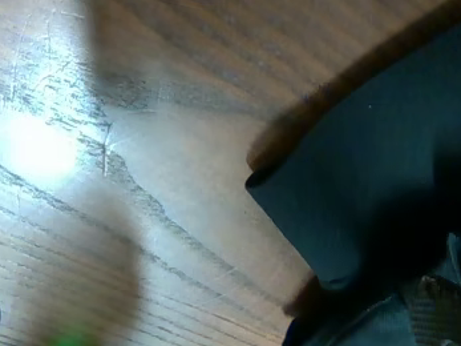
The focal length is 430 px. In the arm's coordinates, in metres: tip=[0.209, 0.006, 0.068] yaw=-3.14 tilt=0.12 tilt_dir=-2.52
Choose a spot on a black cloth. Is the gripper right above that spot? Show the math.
Black cloth: at (455, 178)
Spot straight below the gripper: (182, 152)
Offset right in the image ~ 0.113 m
Offset up in the image ~ -0.012 m
Image right, in the arm's axes = (cos(yaw), sin(yaw)) = (cos(-3.14), sin(-3.14)) = (-1.000, -0.002)
Image up, in the arm's axes = (-sin(yaw), cos(yaw)) = (0.002, -1.000)
Move = offset right * image right + offset up * image up = 0.113 * (-1.000, -0.002) + (-0.012) * (0.002, -1.000) = (-0.113, 0.012) m
New position = tip + move = (0.209, 0.006) + (-0.113, 0.012) = (0.096, 0.018) m
Distance to move = sqrt((-0.113)**2 + 0.012**2) = 0.114 m
Lined up (within 0.02 m)? 0.114 >= 0.02, so no
